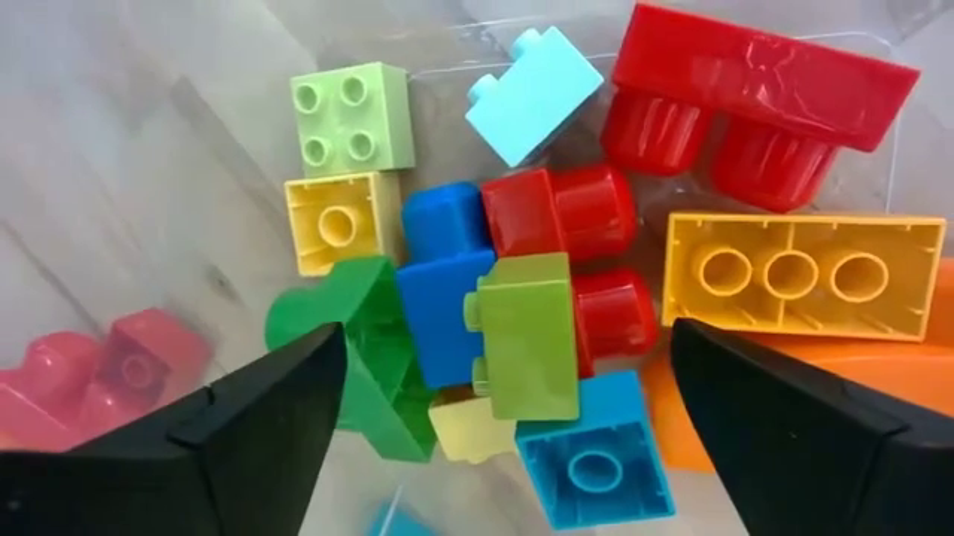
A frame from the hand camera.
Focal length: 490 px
Which direction, right or left, in the camera's frame, would you tell someone to slide the green block seen at column 352, row 109 so it sits level with the gripper side to side? Right
If y grows downward from the top of the photo, does the small blue block seen at column 591, row 456 have a bigger y than the green block seen at column 352, row 109? Yes
Suppose a caption reads 'the orange block seen at column 905, row 369 appears on the right side of the green block seen at column 352, row 109'. Is the caption correct? Yes
Which is horizontally closer to the image's left edge, the orange block seen at column 905, row 369 or the small blue block seen at column 591, row 456? The small blue block
If the blue four-stud block seen at column 441, row 215 tows the small blue block seen at column 591, row 456 behind it, which way is the pair heading in the image, left or right? Left
